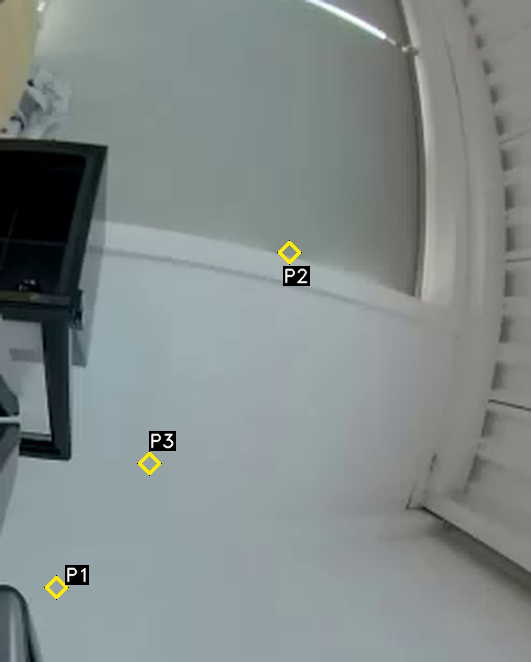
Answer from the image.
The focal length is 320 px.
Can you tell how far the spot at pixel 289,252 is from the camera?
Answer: 139.3 centimetres
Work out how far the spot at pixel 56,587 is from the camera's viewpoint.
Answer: 56.8 centimetres
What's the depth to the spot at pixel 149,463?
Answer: 99.7 centimetres
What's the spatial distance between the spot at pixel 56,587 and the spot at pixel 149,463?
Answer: 50.9 centimetres
